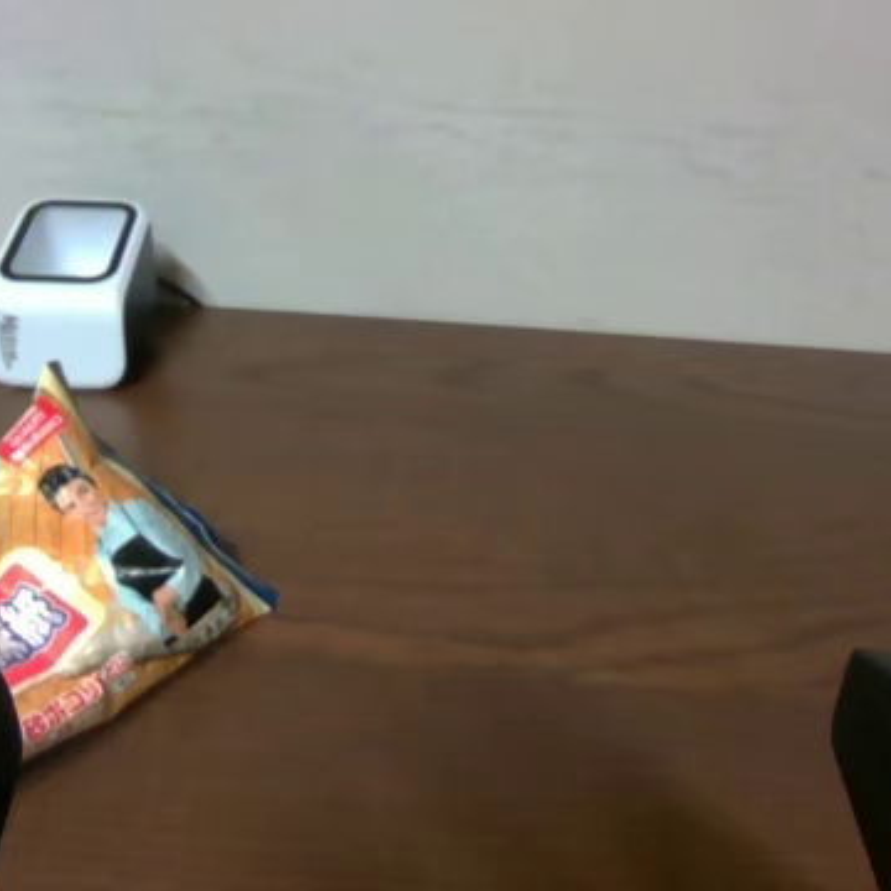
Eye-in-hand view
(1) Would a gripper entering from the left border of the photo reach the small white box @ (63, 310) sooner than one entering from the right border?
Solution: Yes
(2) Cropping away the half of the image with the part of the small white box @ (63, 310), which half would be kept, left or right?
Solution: Right
